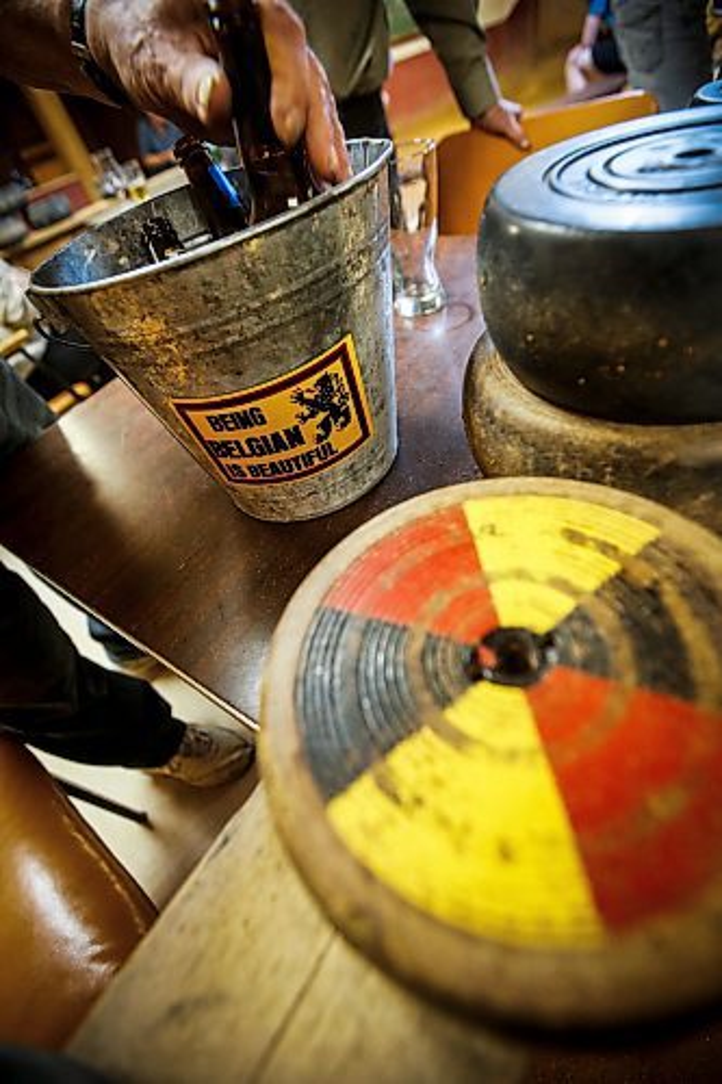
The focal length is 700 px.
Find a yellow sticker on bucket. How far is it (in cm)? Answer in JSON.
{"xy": [285, 421], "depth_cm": 47.9}
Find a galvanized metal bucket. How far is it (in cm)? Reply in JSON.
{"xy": [252, 339], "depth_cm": 44.9}
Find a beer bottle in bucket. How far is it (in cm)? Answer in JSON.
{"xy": [211, 189], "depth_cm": 57.6}
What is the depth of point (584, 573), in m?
0.329
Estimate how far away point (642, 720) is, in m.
0.285
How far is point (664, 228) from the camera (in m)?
0.343
